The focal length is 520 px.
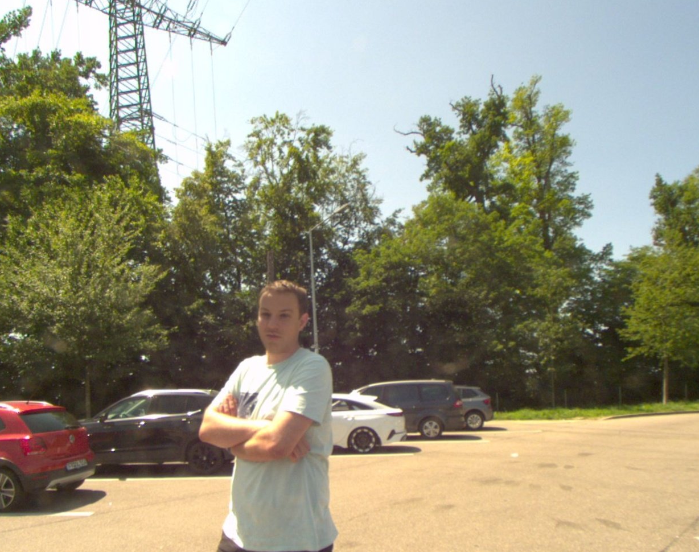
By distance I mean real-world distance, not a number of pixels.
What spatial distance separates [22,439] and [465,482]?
6803 mm

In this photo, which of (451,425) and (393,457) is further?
(451,425)

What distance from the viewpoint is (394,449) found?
1291 centimetres

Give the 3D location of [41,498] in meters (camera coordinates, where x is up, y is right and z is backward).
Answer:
(-2.87, -4.06, -6.12)

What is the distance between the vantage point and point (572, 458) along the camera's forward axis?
10931 millimetres

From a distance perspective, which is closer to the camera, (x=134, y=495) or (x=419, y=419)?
(x=134, y=495)

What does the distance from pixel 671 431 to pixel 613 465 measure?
8138 mm

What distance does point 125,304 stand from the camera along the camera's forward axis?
16253mm

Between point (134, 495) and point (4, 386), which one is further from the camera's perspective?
point (4, 386)

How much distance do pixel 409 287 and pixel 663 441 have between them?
781 inches

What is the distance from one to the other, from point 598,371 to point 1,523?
36.7m

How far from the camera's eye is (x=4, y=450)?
20.5 ft

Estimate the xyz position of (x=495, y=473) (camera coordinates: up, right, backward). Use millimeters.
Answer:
(-3616, 2701, -9180)

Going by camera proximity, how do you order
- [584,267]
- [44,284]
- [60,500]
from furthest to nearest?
[584,267] > [44,284] > [60,500]

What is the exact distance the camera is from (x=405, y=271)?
30322 mm

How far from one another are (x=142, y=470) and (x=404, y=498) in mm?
4933

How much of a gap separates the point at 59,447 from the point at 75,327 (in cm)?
983

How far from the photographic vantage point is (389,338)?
2657 centimetres

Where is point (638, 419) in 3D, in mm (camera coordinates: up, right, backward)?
(-5921, 11845, -21329)

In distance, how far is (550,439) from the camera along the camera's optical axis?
1459 centimetres

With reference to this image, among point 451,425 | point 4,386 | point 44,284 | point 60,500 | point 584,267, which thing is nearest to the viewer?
point 60,500

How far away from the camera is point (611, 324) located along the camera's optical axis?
34939mm

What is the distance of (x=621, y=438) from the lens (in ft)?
47.8
